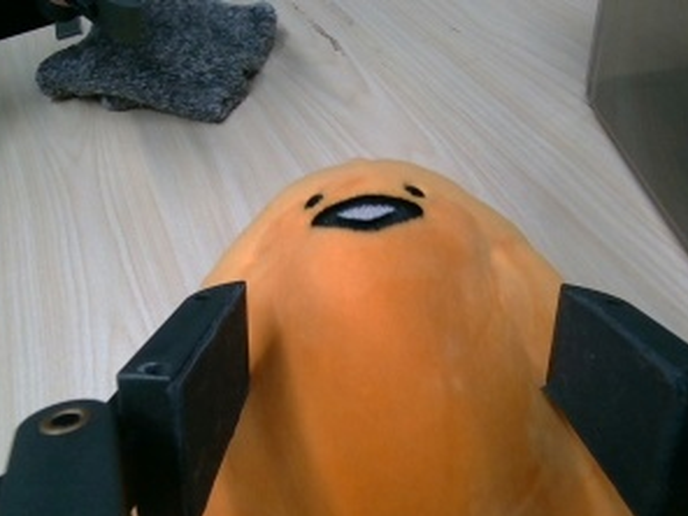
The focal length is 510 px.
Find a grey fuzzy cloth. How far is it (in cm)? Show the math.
Position in the image: (182, 75)
Edge pixels: (55, 54), (264, 64)
Apparent size = sqrt((264 - 55)^2 + (64 - 54)^2) = 209 px
Actual size: about 14.1 cm
Depth = focal length * actual size / apparent size = 510 * 14.1 / 209 = 34.4 cm
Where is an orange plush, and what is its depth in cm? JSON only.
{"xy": [407, 454], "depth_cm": 9.0}
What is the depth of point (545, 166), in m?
0.270
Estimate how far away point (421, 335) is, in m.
0.095
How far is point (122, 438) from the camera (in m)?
0.064
